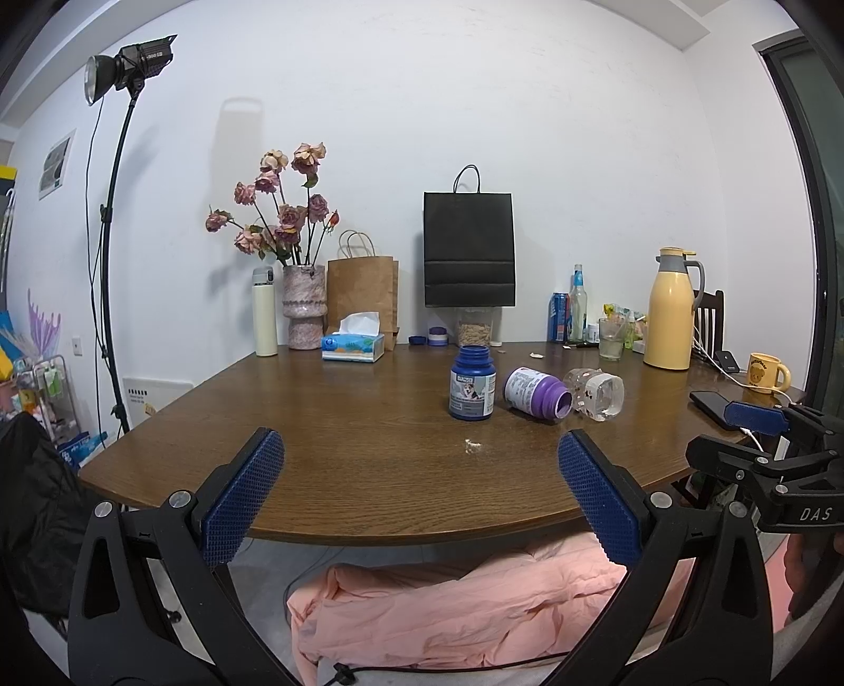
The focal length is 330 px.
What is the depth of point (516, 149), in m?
0.93
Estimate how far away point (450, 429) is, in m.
0.41
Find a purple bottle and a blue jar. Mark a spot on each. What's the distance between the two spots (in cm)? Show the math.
Purple bottle: pixel (537, 394), depth ≈ 41.1 cm
Blue jar: pixel (473, 372), depth ≈ 42.2 cm
Offset across the image ≈ 9.2 cm
Depth offset = 42.2 − 41.1 = 1.1 cm
Total distance = √(offset across the image² + depth offset²) = √(9.2² + 1.1²) = 9.3 cm
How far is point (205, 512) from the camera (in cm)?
5.7
